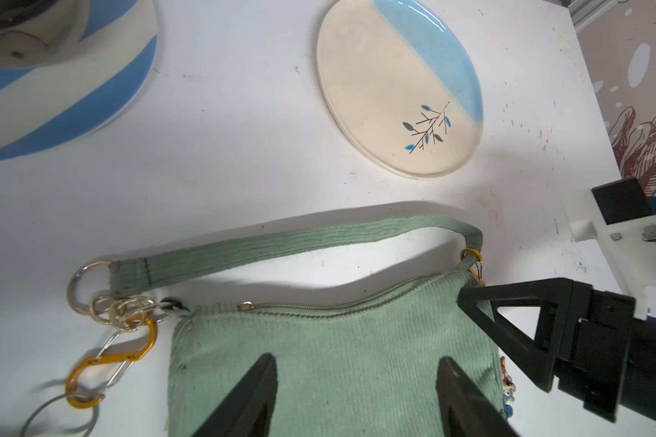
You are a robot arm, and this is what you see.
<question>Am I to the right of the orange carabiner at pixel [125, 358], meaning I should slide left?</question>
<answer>Yes</answer>
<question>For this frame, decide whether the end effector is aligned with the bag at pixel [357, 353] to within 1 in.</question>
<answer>No</answer>
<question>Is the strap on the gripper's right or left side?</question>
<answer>Left</answer>
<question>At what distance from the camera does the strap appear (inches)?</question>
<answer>6.6 in</answer>
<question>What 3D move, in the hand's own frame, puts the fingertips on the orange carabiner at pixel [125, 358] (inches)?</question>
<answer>Left by 5.8 in, down by 2.2 in, forward by 1.7 in</answer>
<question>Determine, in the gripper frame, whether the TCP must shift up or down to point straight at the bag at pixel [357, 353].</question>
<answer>Down</answer>
